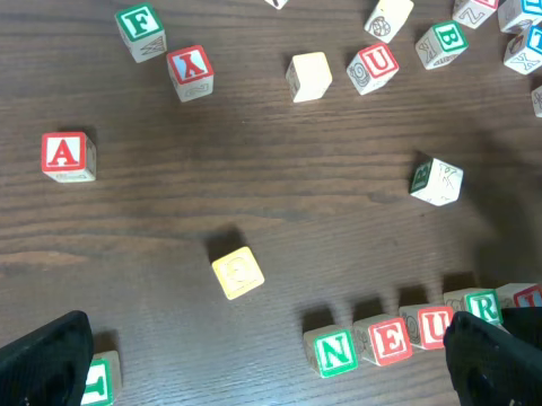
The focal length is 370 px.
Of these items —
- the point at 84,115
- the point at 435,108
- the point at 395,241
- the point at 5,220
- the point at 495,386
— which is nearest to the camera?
the point at 495,386

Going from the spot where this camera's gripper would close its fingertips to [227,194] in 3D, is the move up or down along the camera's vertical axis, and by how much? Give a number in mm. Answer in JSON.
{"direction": "up", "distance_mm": 41}

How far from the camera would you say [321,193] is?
0.326 m

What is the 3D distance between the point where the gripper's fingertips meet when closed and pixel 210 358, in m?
0.211

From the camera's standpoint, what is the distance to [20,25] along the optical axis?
0.308 metres

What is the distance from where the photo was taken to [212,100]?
0.326m

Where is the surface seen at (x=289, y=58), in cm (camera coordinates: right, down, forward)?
(1.8, -13.8, 34.9)

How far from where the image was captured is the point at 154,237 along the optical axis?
0.961ft

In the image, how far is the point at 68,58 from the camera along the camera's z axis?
1.018 feet

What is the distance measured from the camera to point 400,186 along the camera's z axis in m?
0.342

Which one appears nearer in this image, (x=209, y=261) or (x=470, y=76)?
(x=209, y=261)

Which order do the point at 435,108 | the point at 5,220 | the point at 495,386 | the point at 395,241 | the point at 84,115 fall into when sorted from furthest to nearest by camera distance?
the point at 435,108
the point at 395,241
the point at 84,115
the point at 5,220
the point at 495,386

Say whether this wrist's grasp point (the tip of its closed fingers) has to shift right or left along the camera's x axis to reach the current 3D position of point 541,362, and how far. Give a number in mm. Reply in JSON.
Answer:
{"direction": "right", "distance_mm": 53}

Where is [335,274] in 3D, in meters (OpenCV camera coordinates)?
(0.055, 0.061, 0.314)

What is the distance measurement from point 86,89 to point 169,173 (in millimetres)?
102

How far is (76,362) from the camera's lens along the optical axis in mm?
89

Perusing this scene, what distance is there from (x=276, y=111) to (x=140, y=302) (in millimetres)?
200

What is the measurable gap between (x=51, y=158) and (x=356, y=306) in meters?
0.265

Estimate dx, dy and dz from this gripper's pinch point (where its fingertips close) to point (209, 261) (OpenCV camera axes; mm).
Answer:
(-48, 13, 202)

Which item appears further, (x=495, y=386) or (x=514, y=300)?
(x=514, y=300)

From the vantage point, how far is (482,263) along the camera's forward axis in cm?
34.1

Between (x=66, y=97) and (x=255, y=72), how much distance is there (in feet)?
0.541

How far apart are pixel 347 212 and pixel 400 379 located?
0.146 metres

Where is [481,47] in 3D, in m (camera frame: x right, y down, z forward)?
(0.226, -0.167, 0.394)

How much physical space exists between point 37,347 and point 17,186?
258 mm

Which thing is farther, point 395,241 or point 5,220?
point 395,241

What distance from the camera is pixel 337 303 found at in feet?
1.015
